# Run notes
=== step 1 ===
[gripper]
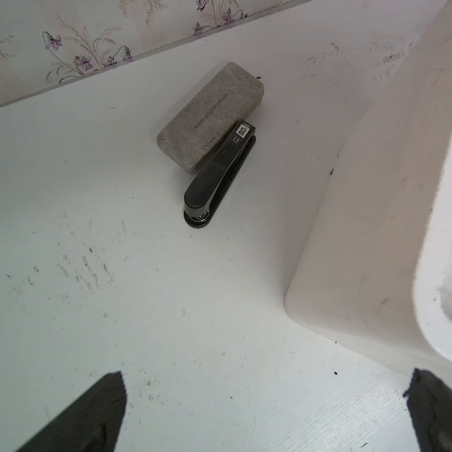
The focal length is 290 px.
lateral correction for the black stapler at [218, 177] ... left
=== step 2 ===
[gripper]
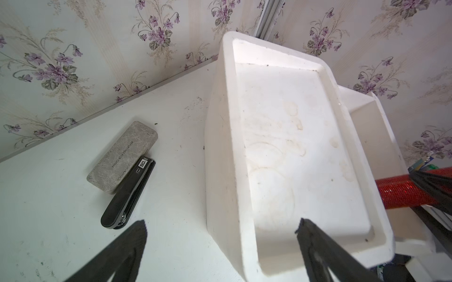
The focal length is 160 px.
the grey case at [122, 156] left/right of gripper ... left
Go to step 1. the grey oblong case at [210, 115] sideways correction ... left by 7.9cm
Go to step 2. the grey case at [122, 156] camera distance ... 36.5cm
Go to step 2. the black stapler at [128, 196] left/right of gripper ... left
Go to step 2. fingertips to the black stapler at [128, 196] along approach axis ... 17.8cm
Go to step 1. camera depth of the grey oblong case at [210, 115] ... 40.1cm
